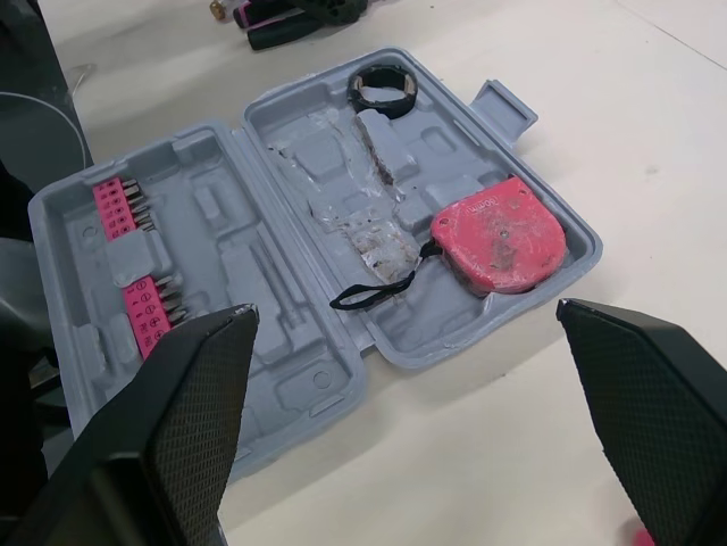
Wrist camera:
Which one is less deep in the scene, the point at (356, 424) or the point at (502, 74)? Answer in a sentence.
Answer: In the depth comparison of the point at (356, 424) and the point at (502, 74), the closer one is the point at (356, 424).
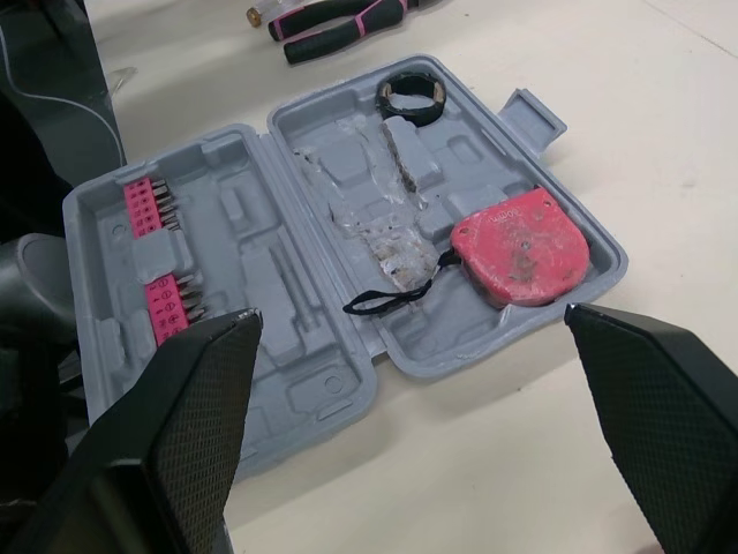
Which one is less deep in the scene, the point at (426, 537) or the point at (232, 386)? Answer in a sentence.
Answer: In the depth comparison of the point at (426, 537) and the point at (232, 386), the closer one is the point at (232, 386).
